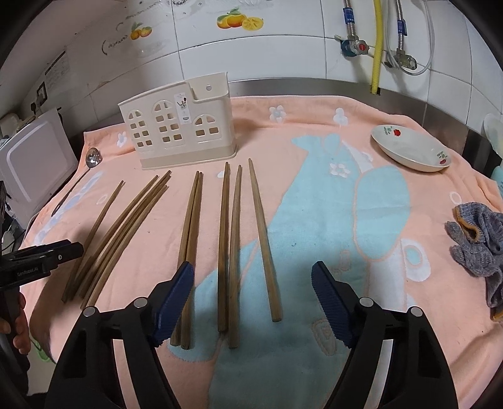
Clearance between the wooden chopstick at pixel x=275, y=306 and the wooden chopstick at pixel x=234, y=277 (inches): 0.4
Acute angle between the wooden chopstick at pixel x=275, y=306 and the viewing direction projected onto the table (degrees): 0
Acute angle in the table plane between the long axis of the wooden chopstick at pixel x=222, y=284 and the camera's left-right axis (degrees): 87
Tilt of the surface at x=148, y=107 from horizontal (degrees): 88
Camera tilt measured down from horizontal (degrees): 41
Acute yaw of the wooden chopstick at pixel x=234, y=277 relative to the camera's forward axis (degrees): 5
